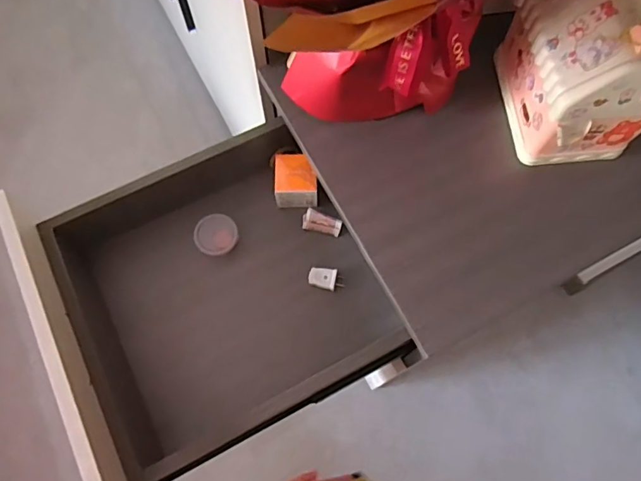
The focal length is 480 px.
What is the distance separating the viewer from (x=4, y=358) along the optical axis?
4.074ft

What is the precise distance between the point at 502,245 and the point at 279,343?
1.135ft

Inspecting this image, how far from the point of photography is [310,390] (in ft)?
2.07

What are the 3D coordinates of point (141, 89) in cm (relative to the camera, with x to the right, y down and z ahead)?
(-55.4, -46.8, 149.2)

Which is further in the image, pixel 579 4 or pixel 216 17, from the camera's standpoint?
pixel 216 17

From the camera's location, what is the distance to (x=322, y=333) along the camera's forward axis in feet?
2.33

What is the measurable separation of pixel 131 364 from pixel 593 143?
67.6 cm

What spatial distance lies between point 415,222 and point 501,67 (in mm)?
256

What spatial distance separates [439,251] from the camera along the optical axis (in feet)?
1.83

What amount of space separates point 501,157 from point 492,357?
27.62 inches

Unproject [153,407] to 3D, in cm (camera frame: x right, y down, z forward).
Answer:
(-23.3, 23.4, 66.3)

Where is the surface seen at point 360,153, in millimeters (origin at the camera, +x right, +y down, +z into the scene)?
(51, -111, 610)

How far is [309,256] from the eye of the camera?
74.3 centimetres

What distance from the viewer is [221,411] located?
26.40 inches

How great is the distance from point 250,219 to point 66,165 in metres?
0.91

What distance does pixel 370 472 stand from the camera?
1081 mm

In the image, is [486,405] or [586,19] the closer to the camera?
[586,19]

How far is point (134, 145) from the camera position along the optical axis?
55.16 inches

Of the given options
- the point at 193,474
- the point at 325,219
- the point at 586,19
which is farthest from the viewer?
the point at 193,474

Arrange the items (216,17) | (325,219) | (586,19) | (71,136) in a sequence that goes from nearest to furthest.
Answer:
(586,19) < (325,219) < (216,17) < (71,136)

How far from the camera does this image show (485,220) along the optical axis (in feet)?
1.86

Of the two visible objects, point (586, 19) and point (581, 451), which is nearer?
point (586, 19)

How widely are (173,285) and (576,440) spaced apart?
3.269 feet
